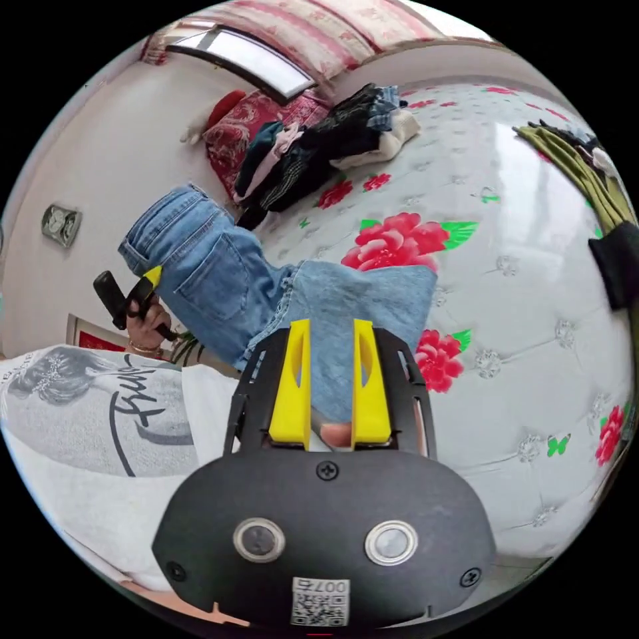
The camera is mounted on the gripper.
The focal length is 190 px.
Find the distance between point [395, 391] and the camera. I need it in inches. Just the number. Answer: 2.8
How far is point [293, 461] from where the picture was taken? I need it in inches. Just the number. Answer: 1.8
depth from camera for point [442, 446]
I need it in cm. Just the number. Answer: 15.3
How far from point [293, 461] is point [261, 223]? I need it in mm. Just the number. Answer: 1030
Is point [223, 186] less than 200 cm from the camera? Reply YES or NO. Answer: YES
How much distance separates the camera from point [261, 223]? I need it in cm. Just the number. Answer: 85.1
